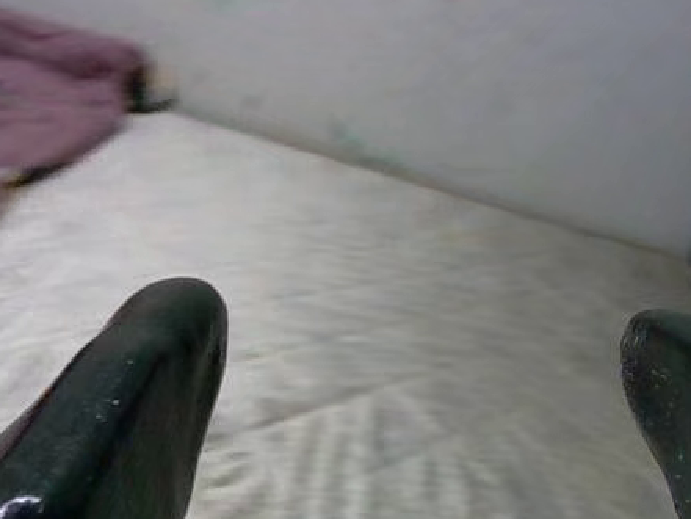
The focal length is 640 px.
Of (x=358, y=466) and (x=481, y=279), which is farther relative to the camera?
(x=481, y=279)

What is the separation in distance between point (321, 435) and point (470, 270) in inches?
20.25

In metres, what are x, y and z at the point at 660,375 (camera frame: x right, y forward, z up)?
(0.046, 0.090, -0.017)

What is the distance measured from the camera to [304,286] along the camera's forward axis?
881 mm

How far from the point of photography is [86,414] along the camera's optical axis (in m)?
0.066

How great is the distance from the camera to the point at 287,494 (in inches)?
22.14

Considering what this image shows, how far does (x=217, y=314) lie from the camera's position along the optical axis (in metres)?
0.100

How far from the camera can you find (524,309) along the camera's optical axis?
0.988 m

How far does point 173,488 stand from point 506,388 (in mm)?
755

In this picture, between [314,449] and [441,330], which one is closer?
[314,449]

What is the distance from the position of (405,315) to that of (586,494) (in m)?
0.334

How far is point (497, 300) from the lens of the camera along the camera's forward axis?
99.1cm

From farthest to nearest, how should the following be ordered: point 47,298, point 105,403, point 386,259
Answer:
point 386,259 → point 47,298 → point 105,403

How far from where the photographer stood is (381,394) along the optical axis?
0.719 meters

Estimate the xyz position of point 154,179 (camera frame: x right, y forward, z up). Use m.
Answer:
(-0.308, 1.056, 0.128)

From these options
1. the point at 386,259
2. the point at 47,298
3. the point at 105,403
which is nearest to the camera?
the point at 105,403

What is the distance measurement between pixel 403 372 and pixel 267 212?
1.352 feet

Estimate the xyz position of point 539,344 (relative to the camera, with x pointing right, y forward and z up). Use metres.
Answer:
(0.283, 0.906, -0.123)

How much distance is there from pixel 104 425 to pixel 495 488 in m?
0.630

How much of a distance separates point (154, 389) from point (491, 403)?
725 mm

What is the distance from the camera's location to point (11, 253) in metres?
0.783

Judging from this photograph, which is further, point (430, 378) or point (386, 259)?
point (386, 259)

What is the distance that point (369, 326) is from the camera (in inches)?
32.85
